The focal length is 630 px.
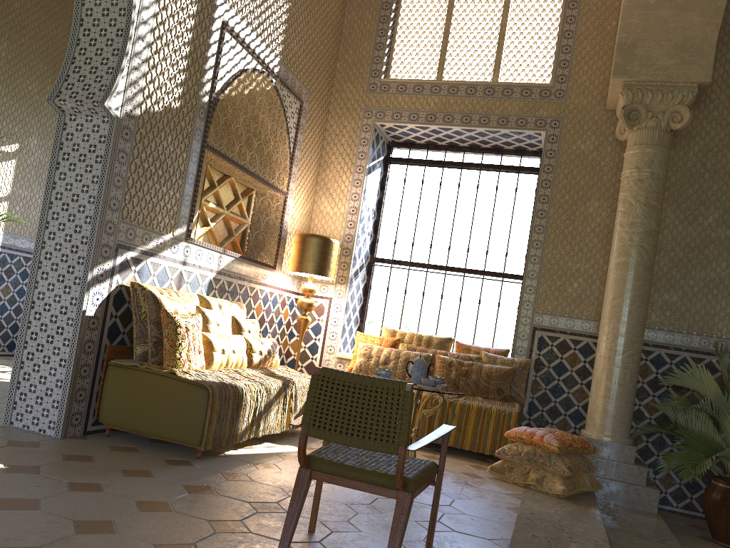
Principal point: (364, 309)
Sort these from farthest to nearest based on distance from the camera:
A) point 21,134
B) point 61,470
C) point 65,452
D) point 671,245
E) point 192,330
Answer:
point 21,134
point 671,245
point 192,330
point 65,452
point 61,470

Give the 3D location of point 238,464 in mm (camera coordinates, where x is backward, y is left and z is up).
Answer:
(-6076, 1218, -1496)

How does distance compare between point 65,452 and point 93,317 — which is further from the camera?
point 93,317

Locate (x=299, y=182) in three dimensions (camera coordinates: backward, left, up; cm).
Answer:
(-1019, 106, 205)

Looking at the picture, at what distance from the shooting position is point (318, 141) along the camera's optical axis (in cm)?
1068

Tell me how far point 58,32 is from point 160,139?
262 inches

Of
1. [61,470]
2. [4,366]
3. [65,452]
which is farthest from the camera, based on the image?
[4,366]

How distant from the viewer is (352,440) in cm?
362

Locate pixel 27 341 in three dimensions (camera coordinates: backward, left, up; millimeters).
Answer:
(-6149, 3288, -313)

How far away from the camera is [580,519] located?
6112mm

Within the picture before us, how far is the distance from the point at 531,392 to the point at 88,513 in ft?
22.8

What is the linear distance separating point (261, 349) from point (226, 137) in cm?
271

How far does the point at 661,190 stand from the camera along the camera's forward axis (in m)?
8.48

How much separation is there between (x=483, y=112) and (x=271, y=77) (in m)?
3.46

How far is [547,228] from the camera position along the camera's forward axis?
9.67 meters

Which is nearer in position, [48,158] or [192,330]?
[192,330]

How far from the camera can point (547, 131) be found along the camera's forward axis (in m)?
9.79

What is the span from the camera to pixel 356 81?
10803 millimetres

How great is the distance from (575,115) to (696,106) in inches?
64.6

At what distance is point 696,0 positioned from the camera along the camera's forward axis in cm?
796

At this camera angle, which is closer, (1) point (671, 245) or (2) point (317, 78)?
(1) point (671, 245)

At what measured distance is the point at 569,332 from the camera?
31.0 ft

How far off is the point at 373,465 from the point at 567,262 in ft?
21.7
